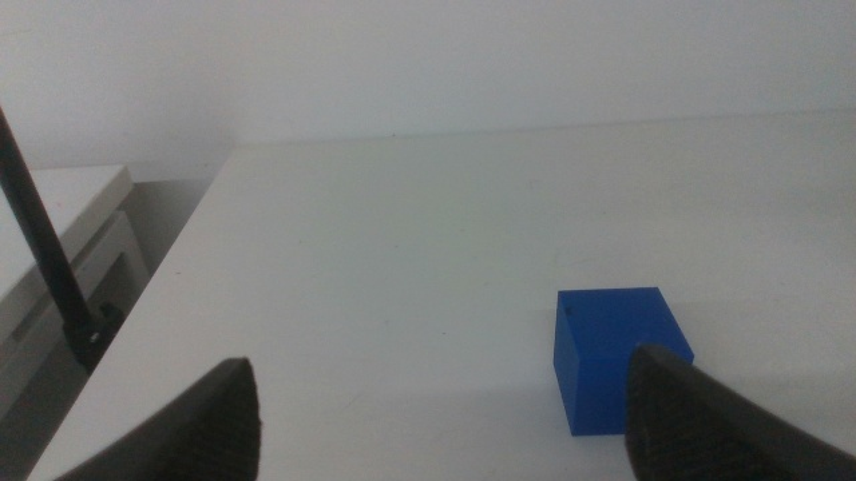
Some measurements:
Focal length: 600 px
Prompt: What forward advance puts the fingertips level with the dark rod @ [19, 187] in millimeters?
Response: About 295 millimetres

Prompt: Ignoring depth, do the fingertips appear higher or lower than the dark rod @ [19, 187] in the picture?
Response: Lower

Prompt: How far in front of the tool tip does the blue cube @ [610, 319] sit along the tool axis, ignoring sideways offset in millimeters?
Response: About 158 millimetres

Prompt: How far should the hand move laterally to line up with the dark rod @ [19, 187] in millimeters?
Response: 279 millimetres to the left

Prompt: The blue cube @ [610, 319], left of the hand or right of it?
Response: Right

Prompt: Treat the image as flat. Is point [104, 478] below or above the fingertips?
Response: Below

